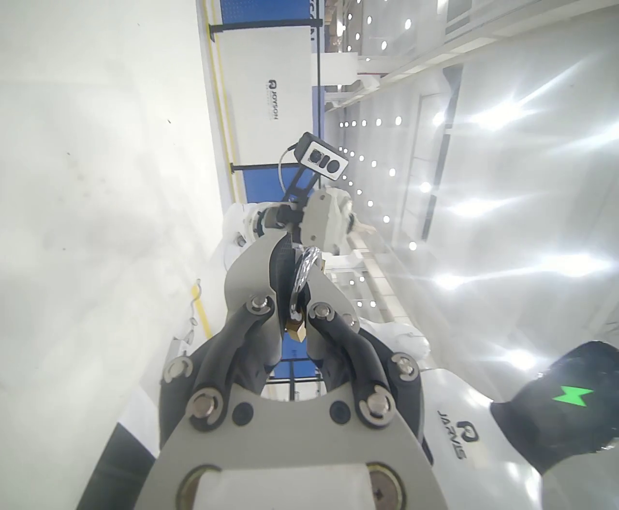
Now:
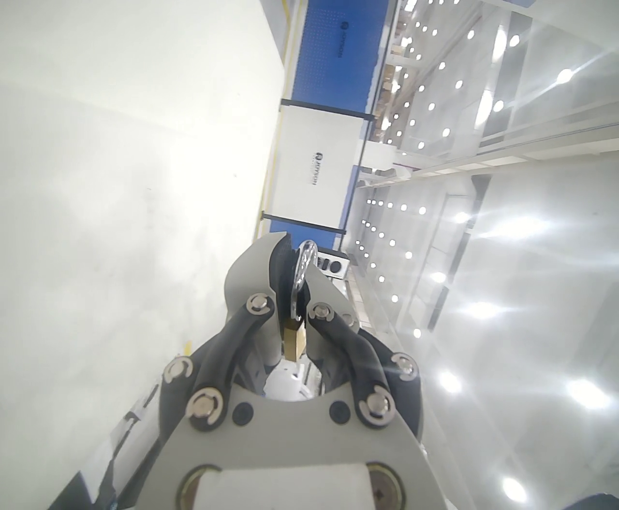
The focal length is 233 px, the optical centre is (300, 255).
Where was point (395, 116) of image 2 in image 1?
[349, 16]
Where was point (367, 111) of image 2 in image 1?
[313, 15]
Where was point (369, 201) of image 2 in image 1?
[342, 124]
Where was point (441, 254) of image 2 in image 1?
[424, 163]
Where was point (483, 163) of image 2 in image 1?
[452, 52]
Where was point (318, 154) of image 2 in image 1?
[271, 82]
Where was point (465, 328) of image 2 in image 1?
[457, 230]
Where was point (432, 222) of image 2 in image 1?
[409, 131]
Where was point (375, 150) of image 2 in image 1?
[335, 63]
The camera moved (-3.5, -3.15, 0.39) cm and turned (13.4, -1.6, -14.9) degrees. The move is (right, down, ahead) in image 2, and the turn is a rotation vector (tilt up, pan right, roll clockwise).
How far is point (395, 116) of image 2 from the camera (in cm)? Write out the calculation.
Same point in image 1: (349, 16)
Lens distortion: too large to triangulate
Depth ~ 572.2 cm
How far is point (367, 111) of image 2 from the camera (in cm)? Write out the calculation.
Same point in image 1: (313, 15)
Lens distortion: too large to triangulate
Depth ~ 256.0 cm
